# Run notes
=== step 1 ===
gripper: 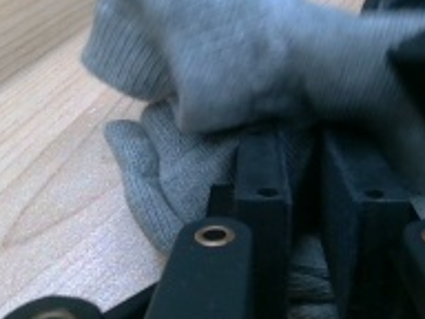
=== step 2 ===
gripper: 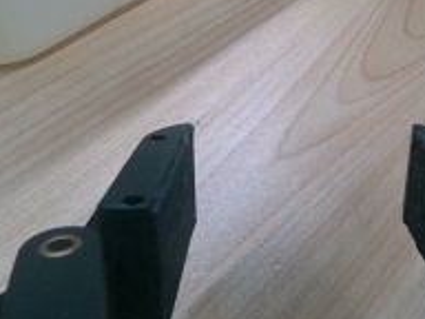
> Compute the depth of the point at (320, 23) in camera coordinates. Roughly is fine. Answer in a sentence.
From the viewpoint of this photo, the point at (320, 23) is 176 mm away.
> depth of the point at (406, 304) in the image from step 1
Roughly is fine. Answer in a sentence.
Measured from the camera, the point at (406, 304) in the image from step 1 is 64 mm away.
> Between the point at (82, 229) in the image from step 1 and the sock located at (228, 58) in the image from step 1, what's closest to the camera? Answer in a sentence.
Between the point at (82, 229) in the image from step 1 and the sock located at (228, 58) in the image from step 1, the lens is nearest to the sock located at (228, 58) in the image from step 1.
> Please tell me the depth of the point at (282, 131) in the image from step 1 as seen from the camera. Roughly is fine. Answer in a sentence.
From the lens, the point at (282, 131) in the image from step 1 is about 91 mm away.
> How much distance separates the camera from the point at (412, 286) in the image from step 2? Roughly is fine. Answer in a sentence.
The point at (412, 286) in the image from step 2 is at a depth of 118 mm.
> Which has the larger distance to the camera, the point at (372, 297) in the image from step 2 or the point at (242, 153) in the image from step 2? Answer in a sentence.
Given the point at (372, 297) in the image from step 2 and the point at (242, 153) in the image from step 2, the farther one from the lens is the point at (242, 153) in the image from step 2.
